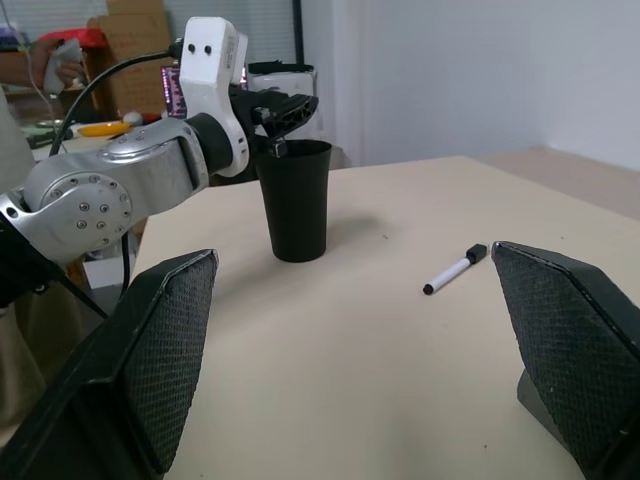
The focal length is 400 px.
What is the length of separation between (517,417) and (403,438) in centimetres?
6.7

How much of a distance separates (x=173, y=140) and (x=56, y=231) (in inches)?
3.62

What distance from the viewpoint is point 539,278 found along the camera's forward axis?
8.1 centimetres

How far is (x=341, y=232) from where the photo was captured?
45.3 centimetres

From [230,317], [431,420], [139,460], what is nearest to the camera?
[139,460]

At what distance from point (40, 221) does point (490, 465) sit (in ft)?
0.91

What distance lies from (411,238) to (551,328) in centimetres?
35.8

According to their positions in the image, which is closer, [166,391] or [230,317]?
[166,391]

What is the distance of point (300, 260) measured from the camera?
0.39 m

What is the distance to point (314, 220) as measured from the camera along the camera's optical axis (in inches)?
15.02

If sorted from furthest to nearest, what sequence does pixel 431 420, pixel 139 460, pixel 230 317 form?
pixel 230 317 > pixel 431 420 > pixel 139 460

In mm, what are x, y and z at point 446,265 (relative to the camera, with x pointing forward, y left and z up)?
(375, -125, -25)

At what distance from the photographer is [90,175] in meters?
0.24

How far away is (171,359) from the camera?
0.07 m

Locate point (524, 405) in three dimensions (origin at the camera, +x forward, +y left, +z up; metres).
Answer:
(0.225, -0.120, -0.095)

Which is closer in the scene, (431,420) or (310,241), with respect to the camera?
(431,420)

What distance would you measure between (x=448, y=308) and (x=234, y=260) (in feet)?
0.70

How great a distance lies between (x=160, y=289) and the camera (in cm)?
7.0

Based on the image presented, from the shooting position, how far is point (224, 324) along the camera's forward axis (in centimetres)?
31.4

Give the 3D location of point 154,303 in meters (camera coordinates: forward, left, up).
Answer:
(0.067, 0.027, -0.011)

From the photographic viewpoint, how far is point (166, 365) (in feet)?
0.23

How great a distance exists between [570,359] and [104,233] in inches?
10.14

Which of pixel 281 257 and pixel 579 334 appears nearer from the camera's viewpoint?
pixel 579 334
